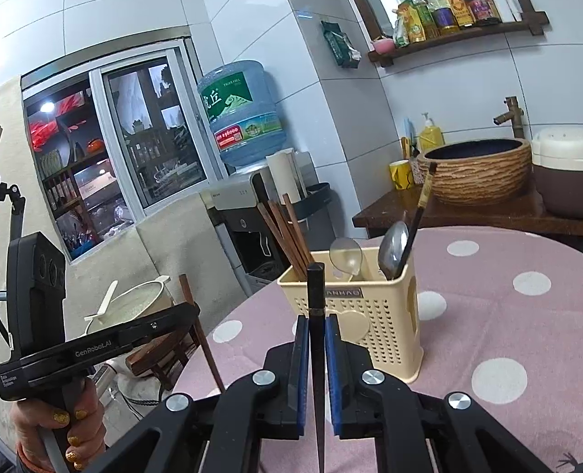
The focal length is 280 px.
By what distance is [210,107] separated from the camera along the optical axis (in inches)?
35.53

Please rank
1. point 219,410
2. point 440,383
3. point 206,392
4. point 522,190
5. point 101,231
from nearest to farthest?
point 219,410
point 440,383
point 206,392
point 522,190
point 101,231

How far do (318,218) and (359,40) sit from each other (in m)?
0.805

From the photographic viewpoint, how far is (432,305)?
1.272 feet

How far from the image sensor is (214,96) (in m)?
0.869

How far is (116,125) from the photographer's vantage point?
0.909 m

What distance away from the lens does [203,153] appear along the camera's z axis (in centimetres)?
114.0

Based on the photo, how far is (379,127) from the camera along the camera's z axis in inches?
40.86

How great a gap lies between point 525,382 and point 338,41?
1.070m

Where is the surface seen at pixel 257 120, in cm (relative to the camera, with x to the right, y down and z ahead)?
(-12.3, -39.9, 90.4)

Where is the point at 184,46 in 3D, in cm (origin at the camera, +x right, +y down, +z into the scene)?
(-50.7, -87.4, 100.1)

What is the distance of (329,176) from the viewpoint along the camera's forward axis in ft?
3.306

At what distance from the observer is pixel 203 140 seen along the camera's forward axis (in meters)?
1.132

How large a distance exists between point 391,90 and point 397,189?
447mm

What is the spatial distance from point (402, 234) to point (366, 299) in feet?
0.239

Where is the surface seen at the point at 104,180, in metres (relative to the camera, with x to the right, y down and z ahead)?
(-0.798, -0.246, 0.984)

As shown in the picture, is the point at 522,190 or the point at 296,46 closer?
the point at 522,190

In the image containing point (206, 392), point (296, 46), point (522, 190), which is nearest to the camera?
point (206, 392)

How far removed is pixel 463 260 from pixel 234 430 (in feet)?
1.743

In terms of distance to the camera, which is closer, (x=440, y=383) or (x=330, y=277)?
(x=440, y=383)

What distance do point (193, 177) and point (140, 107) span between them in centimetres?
42.5

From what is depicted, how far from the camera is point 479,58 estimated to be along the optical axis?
27.42 inches

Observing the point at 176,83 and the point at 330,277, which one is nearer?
the point at 330,277
